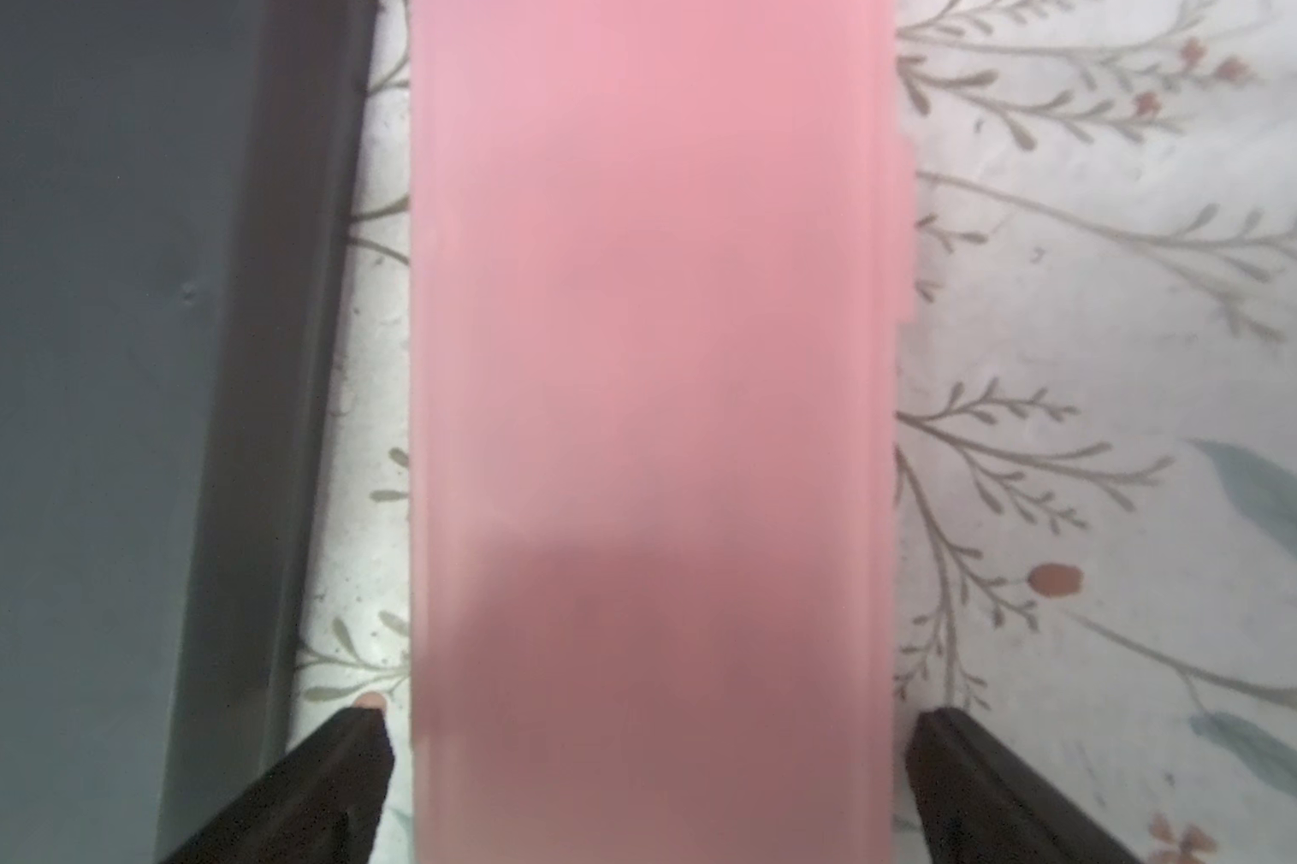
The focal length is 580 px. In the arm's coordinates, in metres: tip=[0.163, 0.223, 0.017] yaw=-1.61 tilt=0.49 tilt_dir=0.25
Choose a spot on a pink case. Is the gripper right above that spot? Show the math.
Pink case: at (664, 198)
Going straight down, the gripper lands at: (657, 726)
Gap right in the picture: about 0.001 m
Gap up in the picture: about 0.088 m
Picture right, in the arm's axes = (cos(yaw), sin(yaw)) = (cos(-1.61), sin(-1.61)) = (-0.039, -0.999)
Picture up, in the arm's axes = (-sin(yaw), cos(yaw)) = (0.999, -0.039)
Move = gap right * picture right + gap up * picture up = 0.001 * (-0.039, -0.999) + 0.088 * (0.999, -0.039) = (0.088, -0.004) m
Target = tip + move = (0.163, 0.223) + (0.088, -0.004) = (0.251, 0.219) m
Distance to move = sqrt(0.088^2 + (-0.004)^2) = 0.088 m
Lined up (within 0.02 m)? 0.088 >= 0.02, so no
